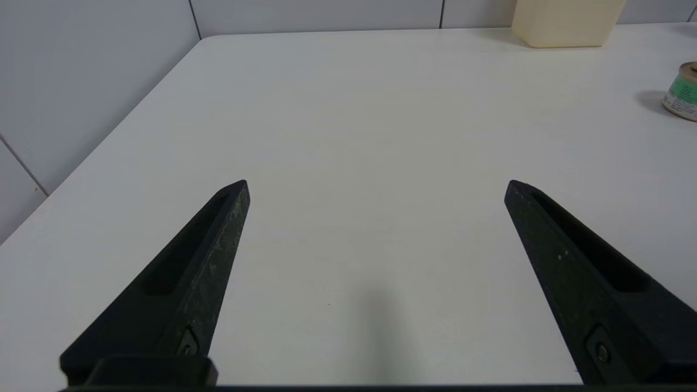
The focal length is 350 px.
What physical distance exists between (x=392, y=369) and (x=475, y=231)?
115 mm

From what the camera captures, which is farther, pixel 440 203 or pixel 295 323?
pixel 440 203

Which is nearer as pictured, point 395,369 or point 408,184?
point 395,369

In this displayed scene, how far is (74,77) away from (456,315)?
40.5cm

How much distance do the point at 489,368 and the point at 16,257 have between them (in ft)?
1.04

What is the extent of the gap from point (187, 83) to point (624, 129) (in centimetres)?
50.0

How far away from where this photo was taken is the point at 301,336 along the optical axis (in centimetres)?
19.5

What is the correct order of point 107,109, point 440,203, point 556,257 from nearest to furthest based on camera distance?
point 556,257 < point 440,203 < point 107,109

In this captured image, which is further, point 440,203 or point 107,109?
point 107,109

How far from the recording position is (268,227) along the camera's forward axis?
0.847ft

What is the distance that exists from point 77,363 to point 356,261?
180 millimetres

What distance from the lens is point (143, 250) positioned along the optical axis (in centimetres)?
24.6

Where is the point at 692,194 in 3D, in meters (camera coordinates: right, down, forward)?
(0.263, -0.003, 0.266)

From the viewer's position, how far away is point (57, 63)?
1.054ft

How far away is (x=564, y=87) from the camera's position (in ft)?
1.34

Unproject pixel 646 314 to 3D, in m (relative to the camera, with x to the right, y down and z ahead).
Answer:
(0.059, 0.023, 0.069)

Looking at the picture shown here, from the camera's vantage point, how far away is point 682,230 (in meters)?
0.24

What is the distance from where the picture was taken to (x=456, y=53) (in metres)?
0.50

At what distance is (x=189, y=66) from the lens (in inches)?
19.61

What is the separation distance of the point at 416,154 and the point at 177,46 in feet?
1.41

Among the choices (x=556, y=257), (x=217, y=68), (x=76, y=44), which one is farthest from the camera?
(x=217, y=68)

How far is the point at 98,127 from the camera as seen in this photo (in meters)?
0.37

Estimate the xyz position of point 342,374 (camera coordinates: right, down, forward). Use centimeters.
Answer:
(-0.3, 9.0, 17.8)
